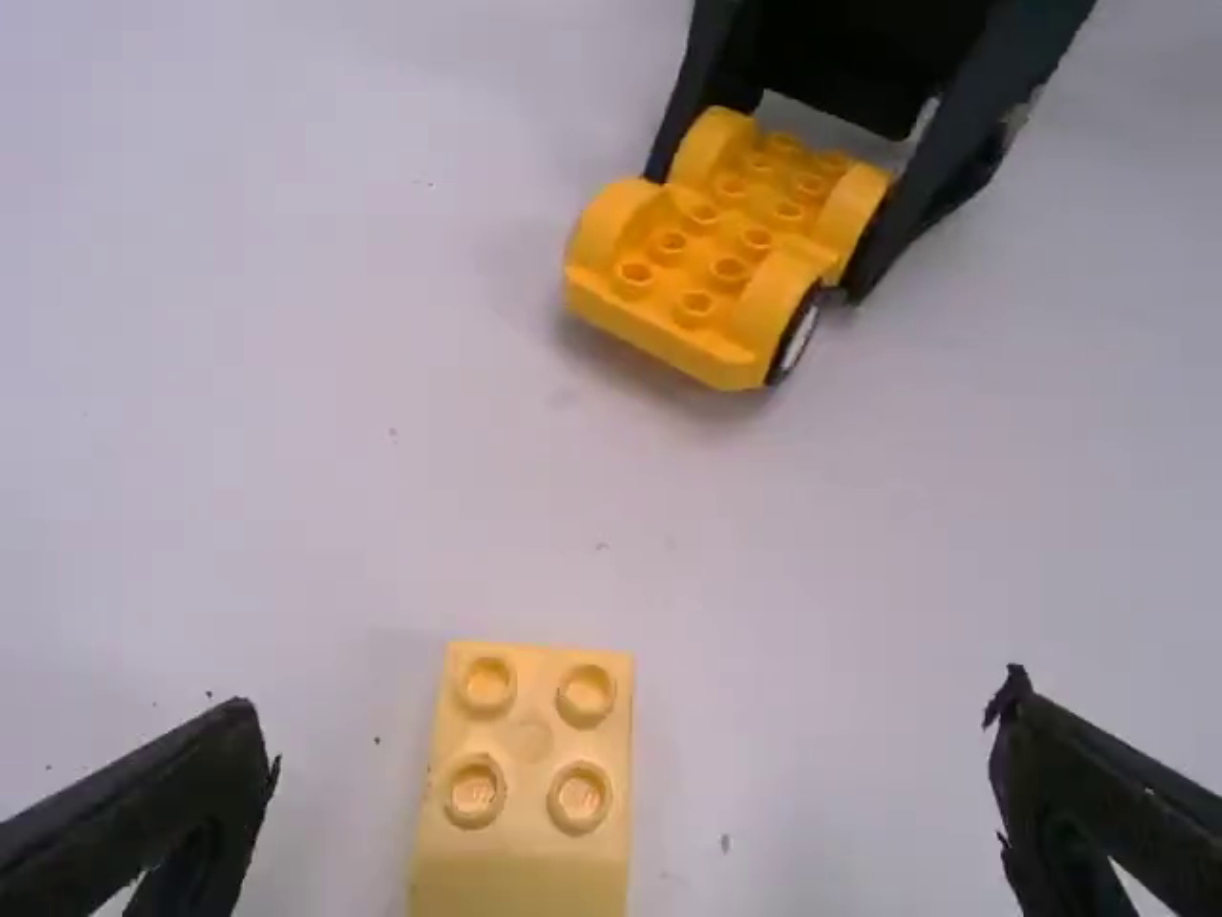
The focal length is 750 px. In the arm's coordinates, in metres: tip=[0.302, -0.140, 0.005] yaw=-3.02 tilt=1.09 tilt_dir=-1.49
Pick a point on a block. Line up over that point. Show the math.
Block: pixel (520, 885)
Spot straight below the gripper: (619, 785)
Offset right in the picture ≈ -0.015 m
Offset up in the picture ≈ -0.014 m
Picture right, in the arm's axes = (cos(yaw), sin(yaw)) = (cos(-3.02), sin(-3.02)) = (-0.993, -0.121)
Picture up, in the arm's axes = (-sin(yaw), cos(yaw)) = (0.121, -0.993)
Move = offset right · picture right + offset up · picture up = -0.015 · (-0.993, -0.121) + (-0.014) · (0.121, -0.993) = (0.013, 0.016) m
New position = tip + move = (0.302, -0.140) + (0.013, 0.016) = (0.315, -0.124) m
Length of the move = √(0.013² + 0.016²) = 0.021 m
Lined up before the move (within 0.02 m)? 0.021 ≥ 0.02, so no
